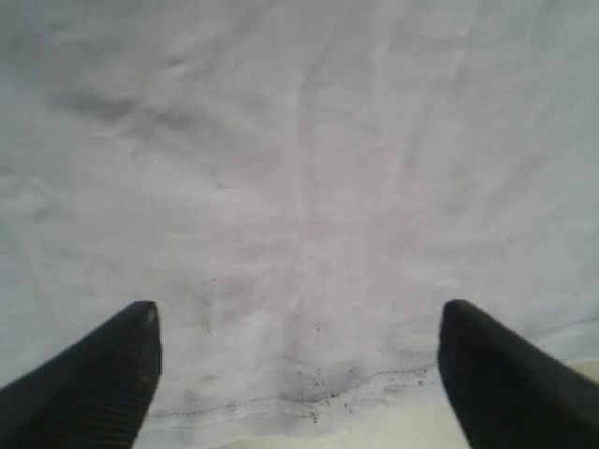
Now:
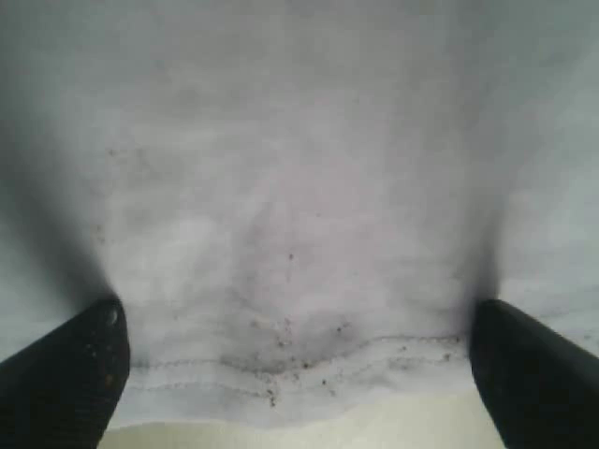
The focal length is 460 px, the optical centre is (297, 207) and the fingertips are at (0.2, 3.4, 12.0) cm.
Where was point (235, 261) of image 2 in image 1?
[284, 335]
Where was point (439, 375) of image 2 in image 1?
[415, 394]
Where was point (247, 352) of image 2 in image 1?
[296, 390]
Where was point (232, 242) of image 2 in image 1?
[282, 324]
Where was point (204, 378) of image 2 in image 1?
[270, 408]
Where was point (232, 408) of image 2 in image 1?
[289, 426]
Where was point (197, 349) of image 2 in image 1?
[265, 390]
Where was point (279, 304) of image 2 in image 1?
[313, 359]
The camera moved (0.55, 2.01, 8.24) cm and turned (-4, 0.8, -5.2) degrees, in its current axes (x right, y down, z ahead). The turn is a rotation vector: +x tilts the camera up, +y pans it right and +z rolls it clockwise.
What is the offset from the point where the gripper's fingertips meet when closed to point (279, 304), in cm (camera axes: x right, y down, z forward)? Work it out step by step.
In image 1: (313, 359)
Lens distortion: too large to triangulate
Estimated depth ≈ 11.9 cm
Right of the camera = (x - centre x) · depth / focal length = (279 - 297) · 11.9 / 460 = -0.5 cm
Down from the camera = (y - centre y) · depth / focal length = (304 - 207) · 11.9 / 460 = 2.5 cm
From the fingertips = (right, down, depth) - fingertips = (-0.5, 2.5, 11.9) - (0.2, 3.4, 12.0) = (-0.7, -0.9, -0.1) cm
If I closed now, would that point be between the fingertips? yes
